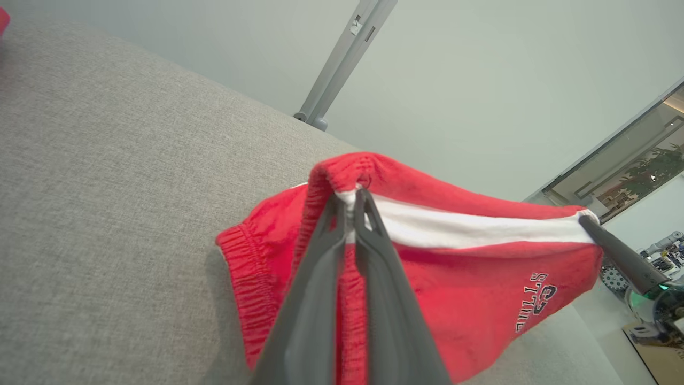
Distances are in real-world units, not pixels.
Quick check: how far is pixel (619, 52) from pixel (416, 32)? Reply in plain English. 26.0 inches or so.
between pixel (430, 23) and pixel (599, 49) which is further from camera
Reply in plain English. pixel (599, 49)
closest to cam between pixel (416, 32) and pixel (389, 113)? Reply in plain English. Pixel (416, 32) is closer to the camera.
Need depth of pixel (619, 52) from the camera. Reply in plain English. Roughly 28.6 inches from the viewpoint.
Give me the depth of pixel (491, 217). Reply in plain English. I'd say 7.5 inches.
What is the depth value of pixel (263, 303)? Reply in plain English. Estimated at 6.0 inches.
